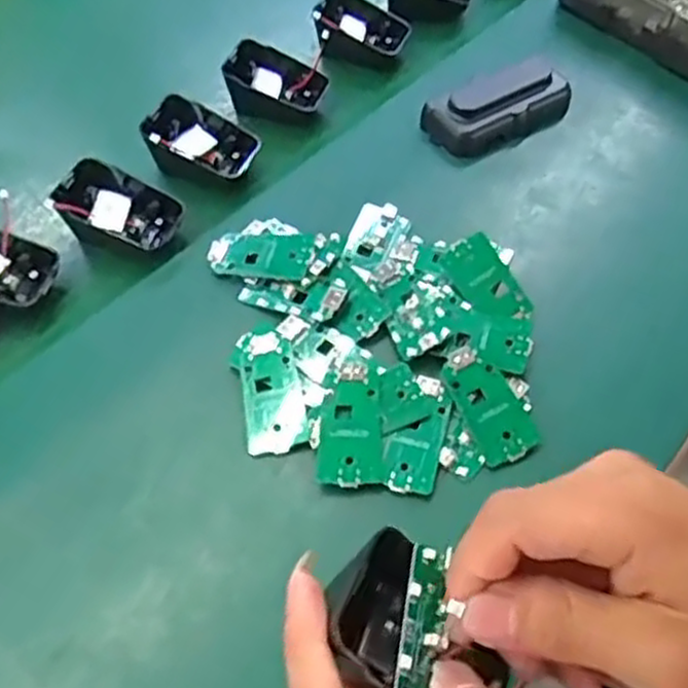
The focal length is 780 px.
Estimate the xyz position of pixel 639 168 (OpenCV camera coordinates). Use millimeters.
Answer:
(206, -122, 515)

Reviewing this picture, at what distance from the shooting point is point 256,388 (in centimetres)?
42.1

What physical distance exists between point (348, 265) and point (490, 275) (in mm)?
84

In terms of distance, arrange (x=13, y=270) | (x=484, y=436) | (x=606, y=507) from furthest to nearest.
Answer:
(x=13, y=270), (x=484, y=436), (x=606, y=507)

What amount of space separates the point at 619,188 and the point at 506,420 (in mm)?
205

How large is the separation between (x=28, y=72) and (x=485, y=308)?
61.1 centimetres

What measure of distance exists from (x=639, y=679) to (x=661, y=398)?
310mm

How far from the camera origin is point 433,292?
1.457ft

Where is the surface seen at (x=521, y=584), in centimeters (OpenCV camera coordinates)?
(5.5, 7.3, 23.7)

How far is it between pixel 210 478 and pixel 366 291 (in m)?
0.132

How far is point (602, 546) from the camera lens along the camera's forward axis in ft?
0.744

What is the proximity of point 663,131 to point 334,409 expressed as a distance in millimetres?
322

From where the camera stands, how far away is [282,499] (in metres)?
0.395

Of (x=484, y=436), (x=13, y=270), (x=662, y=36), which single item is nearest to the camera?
(x=484, y=436)

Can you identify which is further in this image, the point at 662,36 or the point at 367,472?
the point at 662,36

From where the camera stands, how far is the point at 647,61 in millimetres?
572

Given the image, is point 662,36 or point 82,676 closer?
point 82,676

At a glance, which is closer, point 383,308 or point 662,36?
point 383,308

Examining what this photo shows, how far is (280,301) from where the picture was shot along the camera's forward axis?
1.480 feet

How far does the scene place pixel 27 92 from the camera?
31.63 inches

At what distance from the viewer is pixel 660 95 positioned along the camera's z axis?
55.5 cm

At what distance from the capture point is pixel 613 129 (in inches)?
21.13

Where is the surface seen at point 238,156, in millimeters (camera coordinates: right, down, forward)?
(-69, -127, 525)
